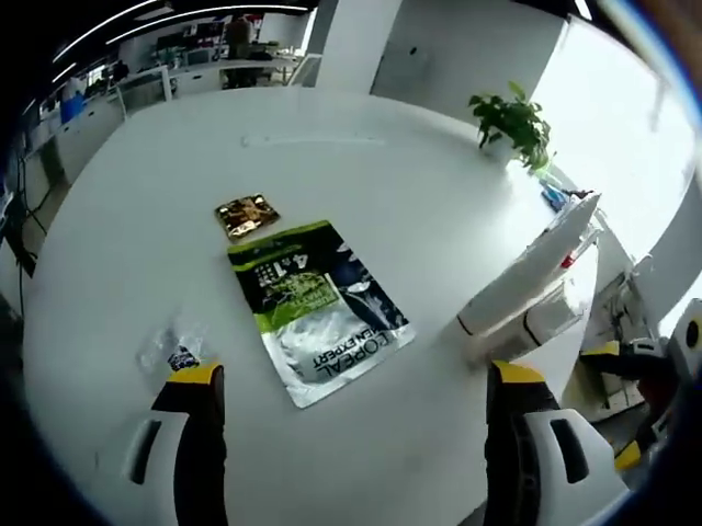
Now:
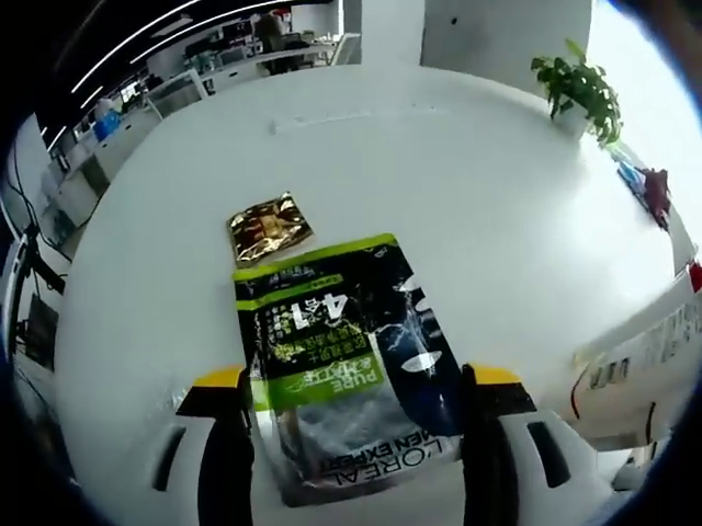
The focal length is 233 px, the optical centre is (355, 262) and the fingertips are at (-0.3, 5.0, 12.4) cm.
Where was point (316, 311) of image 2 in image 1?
[289, 265]
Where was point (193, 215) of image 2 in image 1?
[182, 203]
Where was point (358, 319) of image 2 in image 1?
[316, 267]
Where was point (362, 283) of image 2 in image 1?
[315, 248]
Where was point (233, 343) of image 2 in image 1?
[233, 295]
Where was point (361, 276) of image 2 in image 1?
[314, 245]
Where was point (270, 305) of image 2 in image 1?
[258, 265]
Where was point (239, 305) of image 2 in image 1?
[236, 268]
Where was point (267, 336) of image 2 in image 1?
[259, 284]
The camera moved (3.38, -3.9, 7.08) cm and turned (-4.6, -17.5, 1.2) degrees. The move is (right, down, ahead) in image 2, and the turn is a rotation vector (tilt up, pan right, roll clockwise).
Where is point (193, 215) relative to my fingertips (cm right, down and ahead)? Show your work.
In image 1: (182, 203)
Lens distortion: too large to triangulate
Depth by eye ≈ 19.9 cm
Right of the camera ≈ -17.2 cm
Down from the camera ≈ -5.0 cm
From the fingertips = (right, down, depth) - fingertips = (-17.2, -5.0, 19.9) - (-0.3, 5.0, 12.4) = (-16.9, -10.0, 7.5) cm
Between the fingers? no
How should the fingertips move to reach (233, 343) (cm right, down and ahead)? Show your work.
In image 1: (233, 295)
Lens distortion: large, but it has little effect on this depth
With the camera's turn undone = (233, 295) rotated by (4.6, 17.5, -1.2) degrees = (314, 275)
Shift in x = 314 - 233 = 81 px
Pixels from centre = 314 - 355 = -41 px
Depth = (focal length * move right - pixels from centre * move ahead) / shift = (233 * 3.38 - (-41) * 7.08) / 81 = (787.54 - (-290.28)) / 81 = 1077.82 / 81 = 13.3 cm
Right of the camera ≈ -8.2 cm
Down from the camera ≈ 5.4 cm
From the fingertips = (right, down, depth) - fingertips = (-8.2, 5.4, 13.3) - (-0.3, 5.0, 12.4) = (-7.9, 0.4, 0.9) cm
Between the fingers? no
